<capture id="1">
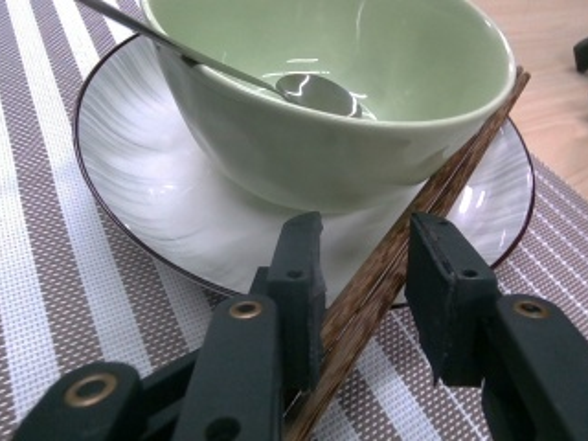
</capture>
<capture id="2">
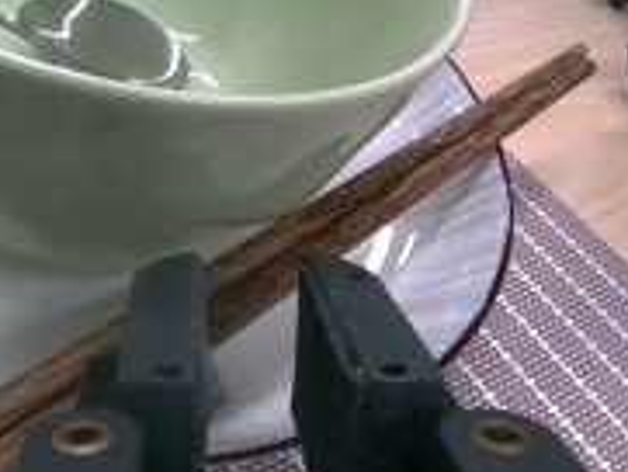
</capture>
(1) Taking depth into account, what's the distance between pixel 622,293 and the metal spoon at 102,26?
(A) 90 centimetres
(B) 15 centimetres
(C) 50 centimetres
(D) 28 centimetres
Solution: B
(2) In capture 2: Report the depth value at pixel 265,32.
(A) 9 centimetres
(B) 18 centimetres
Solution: B
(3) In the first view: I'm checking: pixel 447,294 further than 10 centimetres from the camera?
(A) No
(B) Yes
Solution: A
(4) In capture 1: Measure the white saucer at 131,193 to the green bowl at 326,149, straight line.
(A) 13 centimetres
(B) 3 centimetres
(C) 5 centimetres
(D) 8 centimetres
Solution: D
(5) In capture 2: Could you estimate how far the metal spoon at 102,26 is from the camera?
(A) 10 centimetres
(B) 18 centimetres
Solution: B
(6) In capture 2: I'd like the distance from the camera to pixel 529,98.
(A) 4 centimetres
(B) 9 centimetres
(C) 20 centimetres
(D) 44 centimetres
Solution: C
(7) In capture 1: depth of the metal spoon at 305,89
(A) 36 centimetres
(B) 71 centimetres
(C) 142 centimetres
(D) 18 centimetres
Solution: D
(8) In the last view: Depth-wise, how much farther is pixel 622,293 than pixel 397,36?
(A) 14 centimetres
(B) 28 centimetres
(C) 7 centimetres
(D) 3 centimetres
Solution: C
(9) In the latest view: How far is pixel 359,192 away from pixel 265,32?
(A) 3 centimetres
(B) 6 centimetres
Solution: B
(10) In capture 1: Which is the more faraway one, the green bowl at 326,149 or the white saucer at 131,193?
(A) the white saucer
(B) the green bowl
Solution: A
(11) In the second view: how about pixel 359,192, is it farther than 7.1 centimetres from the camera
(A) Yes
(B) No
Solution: A
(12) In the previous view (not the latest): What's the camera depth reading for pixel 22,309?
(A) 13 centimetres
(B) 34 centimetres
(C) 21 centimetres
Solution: A
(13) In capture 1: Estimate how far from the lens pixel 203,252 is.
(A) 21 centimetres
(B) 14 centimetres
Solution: B
